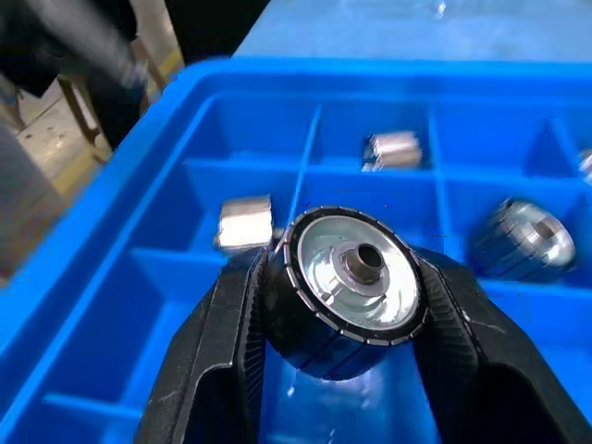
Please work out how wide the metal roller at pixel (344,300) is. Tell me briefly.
4.0 cm wide.
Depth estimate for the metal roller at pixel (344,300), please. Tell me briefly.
I'd estimate 7.4 cm.
